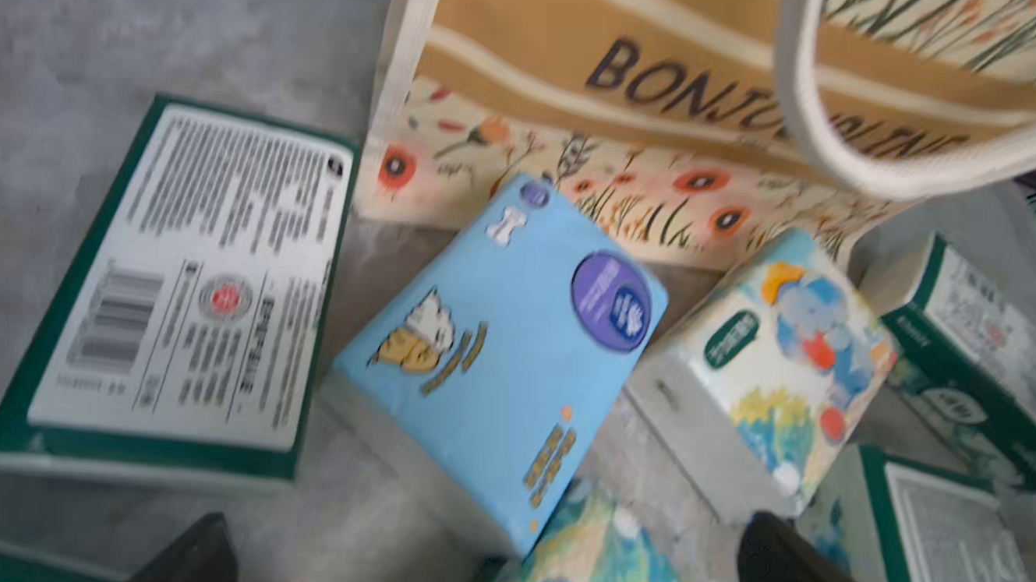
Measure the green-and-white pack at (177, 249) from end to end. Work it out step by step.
Actual size ≈ 13.5 cm
Endpoints: (133, 479), (205, 105)
Apparent size = sqrt((205 - 133)^2 + (479 - 105)^2) = 381 px
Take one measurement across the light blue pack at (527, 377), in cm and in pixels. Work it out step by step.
Actual size ≈ 9.6 cm
Endpoints: (419, 274), (592, 440)
Apparent size = sqrt((592 - 419)^2 + (440 - 274)^2) = 240 px
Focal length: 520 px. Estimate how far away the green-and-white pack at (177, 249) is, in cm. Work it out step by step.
Distance = focal length * actual size / apparent size = 520 * 13.5 / 381 = 18.4 cm
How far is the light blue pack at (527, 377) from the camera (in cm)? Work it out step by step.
Distance = focal length * actual size / apparent size = 520 * 9.6 / 240 = 20.8 cm
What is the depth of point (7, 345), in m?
0.210
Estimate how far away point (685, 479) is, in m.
0.280
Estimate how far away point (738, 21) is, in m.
0.195
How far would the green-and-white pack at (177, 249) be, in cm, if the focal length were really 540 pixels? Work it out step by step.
Distance = focal length * actual size / apparent size = 540 * 13.5 / 381 = 19.1 cm
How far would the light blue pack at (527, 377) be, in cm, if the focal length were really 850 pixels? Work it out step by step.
Distance = focal length * actual size / apparent size = 850 * 9.6 / 240 = 34.0 cm
